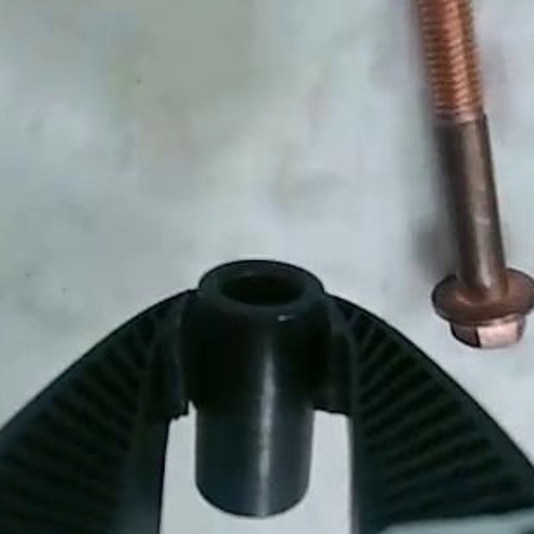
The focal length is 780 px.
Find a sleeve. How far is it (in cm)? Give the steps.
Location: (260, 422)
Edges: (260, 260), (271, 516)
Size in pixels = sqrt((271 - 260)**2 + (516 - 260)**2) = 256 px
Actual size ~ 4.2 cm
Depth = focal length * actual size / size in pixels = 780 * 4.2 / 256 = 12.8 cm
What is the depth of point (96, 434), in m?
0.10
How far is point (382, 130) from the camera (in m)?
0.15
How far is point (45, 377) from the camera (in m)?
0.17
